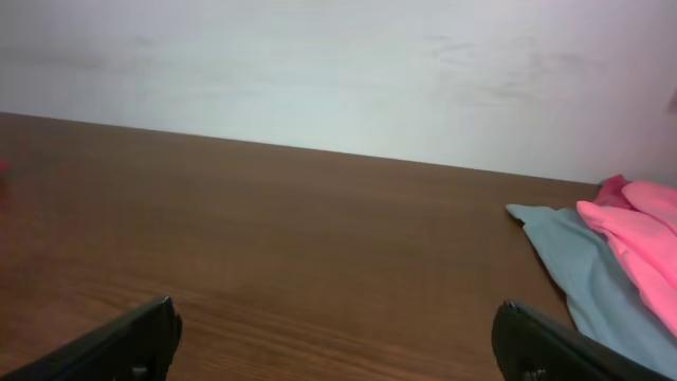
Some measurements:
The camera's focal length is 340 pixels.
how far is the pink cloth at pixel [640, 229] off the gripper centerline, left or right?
Something like 0.342m right.
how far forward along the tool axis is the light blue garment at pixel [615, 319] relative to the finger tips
Around 0.157m forward.
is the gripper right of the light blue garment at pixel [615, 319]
no
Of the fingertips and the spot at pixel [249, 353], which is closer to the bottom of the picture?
The spot at pixel [249, 353] is nearer the bottom of the picture than the fingertips.
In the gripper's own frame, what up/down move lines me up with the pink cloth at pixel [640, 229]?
It's 0.129m down.
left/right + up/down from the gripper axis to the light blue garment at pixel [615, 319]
The gripper should go 0.247m right and 0.159m down.
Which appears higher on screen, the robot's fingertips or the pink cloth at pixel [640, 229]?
In the photo, the pink cloth at pixel [640, 229] appears higher than the robot's fingertips.
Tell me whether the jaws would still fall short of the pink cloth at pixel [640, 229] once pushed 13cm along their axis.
yes
